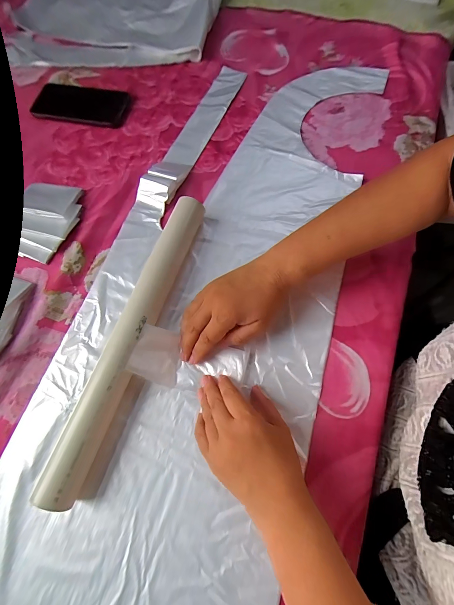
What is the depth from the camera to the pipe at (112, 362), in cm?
32.5
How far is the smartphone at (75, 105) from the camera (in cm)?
49.5
